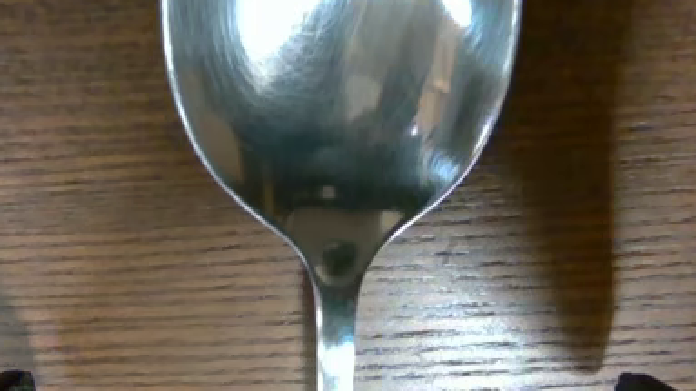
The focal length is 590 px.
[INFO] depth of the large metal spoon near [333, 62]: 72 mm
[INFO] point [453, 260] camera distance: 94 mm
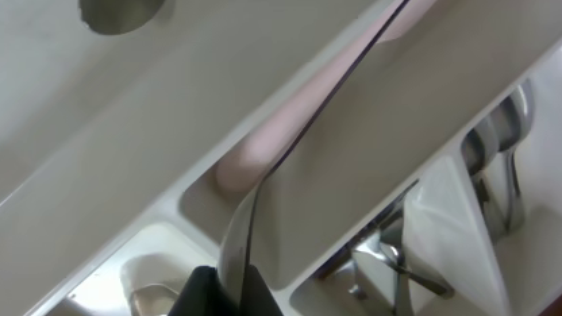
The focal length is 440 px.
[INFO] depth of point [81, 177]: 141 mm
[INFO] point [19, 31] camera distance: 125 mm
